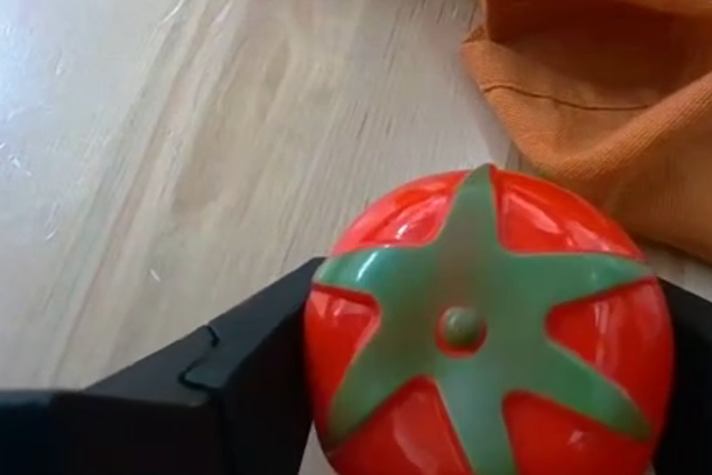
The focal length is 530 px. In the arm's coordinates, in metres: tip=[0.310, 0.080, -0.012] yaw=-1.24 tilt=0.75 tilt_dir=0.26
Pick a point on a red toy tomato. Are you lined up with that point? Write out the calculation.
Red toy tomato: at (485, 324)
Where the gripper would land, going straight down: (476, 286)
Offset right in the picture ≈ -0.005 m
Offset up in the picture ≈ -0.013 m
Picture right, in the arm's axes = (cos(yaw), sin(yaw)) = (cos(-1.24), sin(-1.24)) = (0.325, -0.946)
Picture up, in the arm's axes = (-sin(yaw), cos(yaw)) = (0.946, 0.325)
Move = offset right × picture right + offset up × picture up = -0.005 × (0.325, -0.946) + (-0.013) × (0.946, 0.325) = (-0.014, 0.001) m
Target = tip + move = (0.310, 0.080) + (-0.014, 0.001) = (0.296, 0.081) m
Length of the move = √((-0.014)² + 0.001²) = 0.014 m
Lined up (within 0.02 m)? 0.014 < 0.02, so yes
